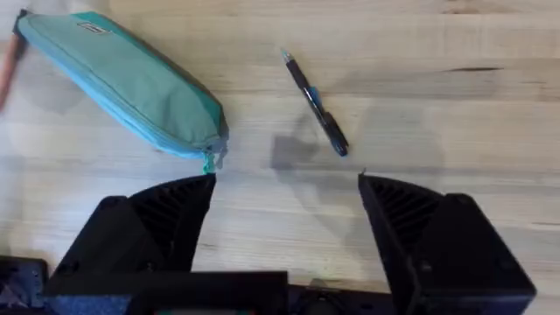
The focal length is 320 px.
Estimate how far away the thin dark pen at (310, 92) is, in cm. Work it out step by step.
Physical span ≈ 13.9 cm
Opposite edges: (287, 52), (346, 154)
Apparent span = √((346 - 287)² + (154 - 52)²) = 118 px
Distance from the camera = focal length · physical span / apparent span = 320 · 13.9 / 118 = 37.7 cm
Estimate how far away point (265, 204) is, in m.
0.409
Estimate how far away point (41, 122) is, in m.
0.432
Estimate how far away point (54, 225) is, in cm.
45.3
